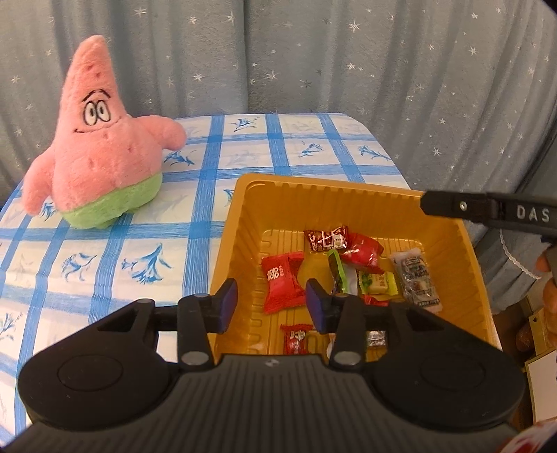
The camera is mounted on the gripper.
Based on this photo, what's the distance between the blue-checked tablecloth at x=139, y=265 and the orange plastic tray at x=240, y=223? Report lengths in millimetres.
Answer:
It comes to 144 mm.
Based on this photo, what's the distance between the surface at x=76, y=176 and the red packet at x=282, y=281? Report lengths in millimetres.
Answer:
It comes to 255 mm.
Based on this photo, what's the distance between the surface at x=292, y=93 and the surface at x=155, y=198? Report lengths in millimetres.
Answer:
It comes to 430 mm.
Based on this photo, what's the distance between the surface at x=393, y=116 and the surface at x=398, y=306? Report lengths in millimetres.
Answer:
It comes to 743 mm.
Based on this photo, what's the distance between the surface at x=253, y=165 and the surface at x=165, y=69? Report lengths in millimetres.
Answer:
It comes to 353 mm.
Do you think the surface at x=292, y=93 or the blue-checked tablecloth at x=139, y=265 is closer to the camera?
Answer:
Looks like the blue-checked tablecloth at x=139, y=265.
